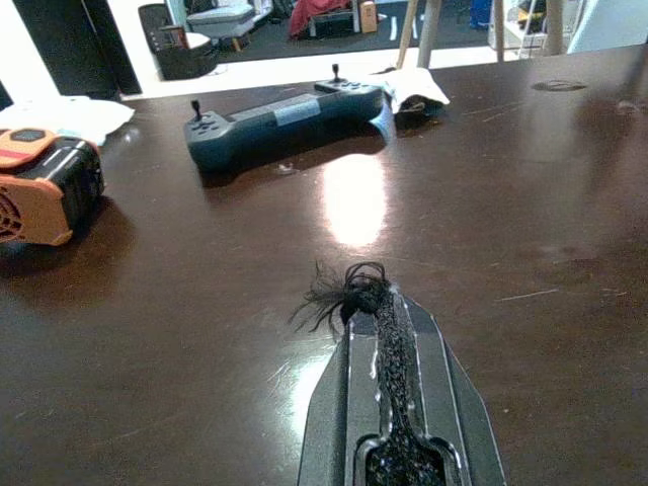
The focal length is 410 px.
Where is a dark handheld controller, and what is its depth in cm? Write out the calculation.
Pixel: (215, 137)
Edges: (186, 142), (380, 92)
Size in pixels = sqrt((380 - 186)**2 + (142 - 92)**2) = 200 px
Actual size ~ 17.9 cm
Depth = focal length * actual size / size in pixels = 410 * 17.9 / 200 = 36.7 cm
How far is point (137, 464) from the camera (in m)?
0.164
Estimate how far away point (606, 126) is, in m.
0.340
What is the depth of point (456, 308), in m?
0.207
